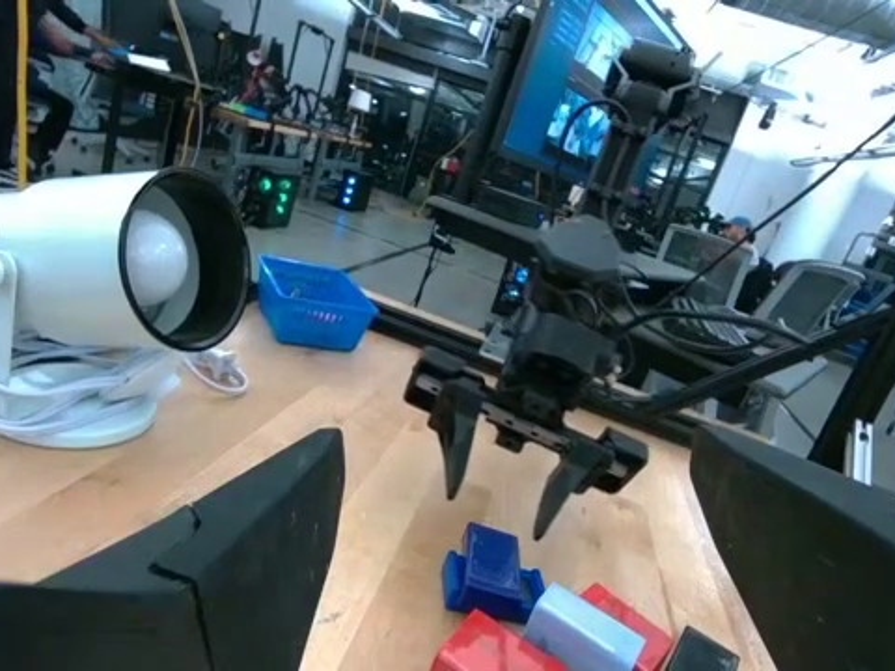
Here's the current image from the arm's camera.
Input: As viewed from the wrist camera, by how much is the blue block seen at x=489, y=586 above or below the gripper's line?
Output: Down 7.4in
Input: What's the forward offset of the blue block seen at x=489, y=586 from the fingertips along the tool axis?
Output: Approximately 6.8in
